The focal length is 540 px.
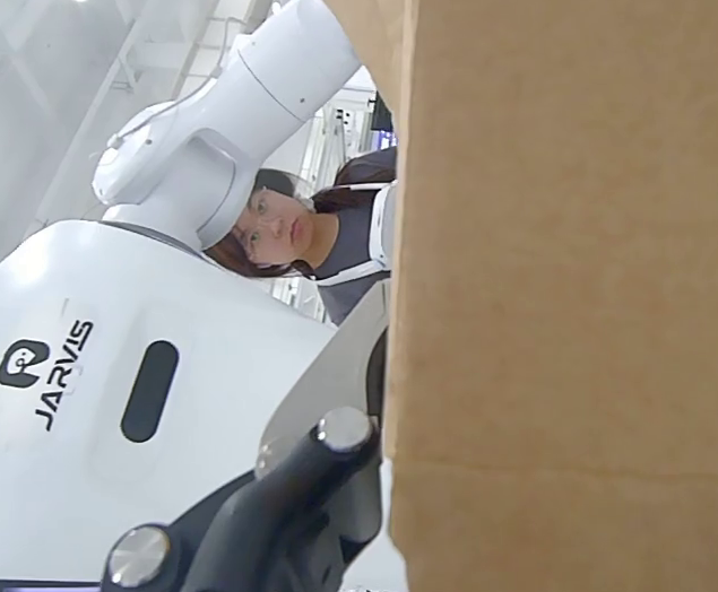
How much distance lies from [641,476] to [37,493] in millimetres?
382

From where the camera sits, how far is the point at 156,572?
0.073 m

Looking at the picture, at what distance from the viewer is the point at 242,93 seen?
0.497 meters

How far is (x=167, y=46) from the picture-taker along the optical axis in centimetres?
602.2

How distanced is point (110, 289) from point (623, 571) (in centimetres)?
40.3

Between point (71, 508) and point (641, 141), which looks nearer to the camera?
point (641, 141)

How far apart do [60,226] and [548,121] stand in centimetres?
48.3

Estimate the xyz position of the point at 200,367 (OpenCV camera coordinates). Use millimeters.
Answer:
(-115, 50, 402)

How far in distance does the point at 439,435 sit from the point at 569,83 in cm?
4.7

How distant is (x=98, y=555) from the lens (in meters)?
0.359

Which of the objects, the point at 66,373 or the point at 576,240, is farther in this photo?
the point at 66,373

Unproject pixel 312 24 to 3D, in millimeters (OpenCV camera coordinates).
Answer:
(-44, -237, 460)

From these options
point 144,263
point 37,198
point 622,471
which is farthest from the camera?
point 37,198

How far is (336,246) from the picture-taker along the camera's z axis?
1.047m

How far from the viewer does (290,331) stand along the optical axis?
1.474ft

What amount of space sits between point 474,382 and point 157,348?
1.214ft

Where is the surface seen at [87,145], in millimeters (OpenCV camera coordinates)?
(-2581, -1444, 5267)

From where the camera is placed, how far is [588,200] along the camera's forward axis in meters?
0.060

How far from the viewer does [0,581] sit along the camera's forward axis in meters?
0.350

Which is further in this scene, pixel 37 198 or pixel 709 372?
pixel 37 198

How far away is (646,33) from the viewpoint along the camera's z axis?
6.6 centimetres

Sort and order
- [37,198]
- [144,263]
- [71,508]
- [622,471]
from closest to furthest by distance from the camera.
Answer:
[622,471] < [71,508] < [144,263] < [37,198]
